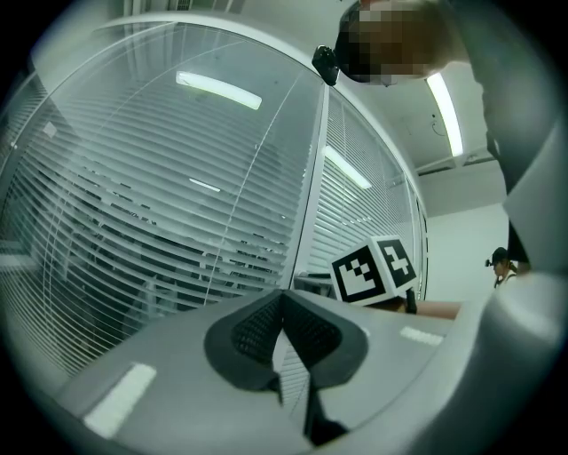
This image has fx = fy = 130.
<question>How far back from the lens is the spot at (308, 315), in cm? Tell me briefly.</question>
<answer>In this image, the depth of the spot at (308, 315) is roughly 7.2 cm.</answer>
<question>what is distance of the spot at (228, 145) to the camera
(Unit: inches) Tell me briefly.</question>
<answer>From where the picture was taken, the spot at (228, 145) is about 9.6 in away.</answer>
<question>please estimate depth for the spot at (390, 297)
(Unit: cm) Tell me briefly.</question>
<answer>The depth of the spot at (390, 297) is 9.4 cm.</answer>
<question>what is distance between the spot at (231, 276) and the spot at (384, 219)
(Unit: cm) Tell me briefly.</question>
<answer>The straight-line distance between the spot at (231, 276) and the spot at (384, 219) is 61.1 cm.</answer>
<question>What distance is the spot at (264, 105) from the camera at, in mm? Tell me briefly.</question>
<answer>The spot at (264, 105) has a depth from the camera of 294 mm.</answer>
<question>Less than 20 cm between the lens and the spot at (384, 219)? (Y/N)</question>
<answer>N</answer>
